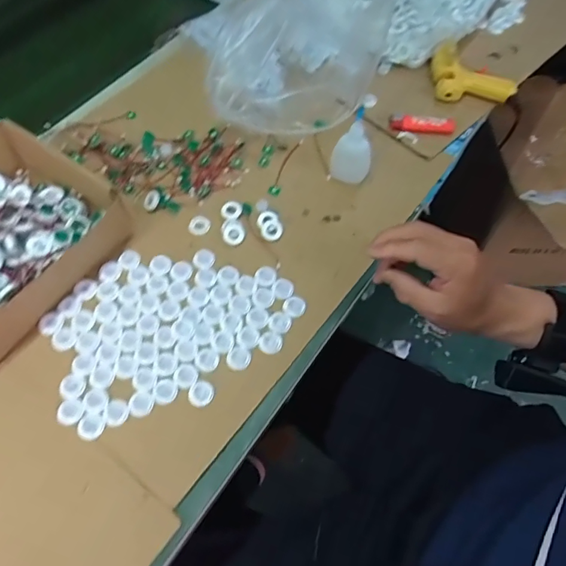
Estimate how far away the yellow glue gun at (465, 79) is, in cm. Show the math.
Opposite edges: (433, 53), (505, 101)
Real size ≈ 12.1 cm
Size in the image = √((505 − 433)² + (101 − 53)²) = 87 px
Focal length ≈ 470 px
Distance from the camera = focal length × real size / size in the image = 470 × 12.1 / 87 = 65.4 cm
